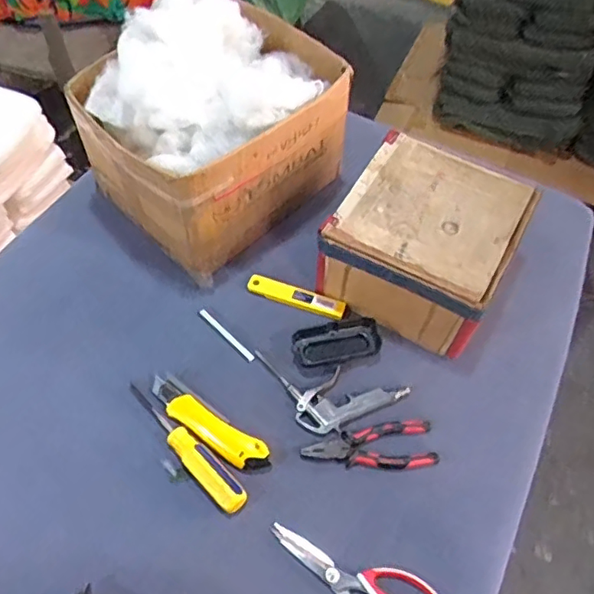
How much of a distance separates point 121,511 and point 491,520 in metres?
0.411

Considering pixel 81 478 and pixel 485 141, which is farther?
pixel 485 141

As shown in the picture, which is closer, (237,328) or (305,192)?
(237,328)

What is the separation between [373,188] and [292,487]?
37.9 cm

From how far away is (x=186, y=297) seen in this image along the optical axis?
2.588 feet

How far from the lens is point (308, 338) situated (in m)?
0.749

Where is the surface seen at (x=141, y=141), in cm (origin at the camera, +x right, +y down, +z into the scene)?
(-19.9, -19.9, 74.7)

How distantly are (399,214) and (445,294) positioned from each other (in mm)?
121

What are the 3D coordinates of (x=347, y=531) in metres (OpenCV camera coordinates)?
(0.056, 0.258, 0.643)

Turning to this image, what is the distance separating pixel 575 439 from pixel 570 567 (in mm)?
303

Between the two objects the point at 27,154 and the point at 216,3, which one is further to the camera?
the point at 27,154

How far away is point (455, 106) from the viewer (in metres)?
1.878

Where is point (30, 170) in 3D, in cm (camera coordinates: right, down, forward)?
(-66.6, -31.6, 146.0)

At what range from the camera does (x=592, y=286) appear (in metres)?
1.845

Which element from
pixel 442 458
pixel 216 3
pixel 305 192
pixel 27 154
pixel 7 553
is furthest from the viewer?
pixel 27 154

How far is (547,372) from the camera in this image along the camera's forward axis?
32.24 inches

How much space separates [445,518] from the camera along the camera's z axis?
65.7cm

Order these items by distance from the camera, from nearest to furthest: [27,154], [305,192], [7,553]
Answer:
[7,553]
[305,192]
[27,154]

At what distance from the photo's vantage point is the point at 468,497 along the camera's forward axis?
2.193 feet

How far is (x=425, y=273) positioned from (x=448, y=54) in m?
1.400

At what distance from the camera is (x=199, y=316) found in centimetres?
77.6

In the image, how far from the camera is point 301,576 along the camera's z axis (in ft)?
1.987

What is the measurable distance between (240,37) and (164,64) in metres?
0.153
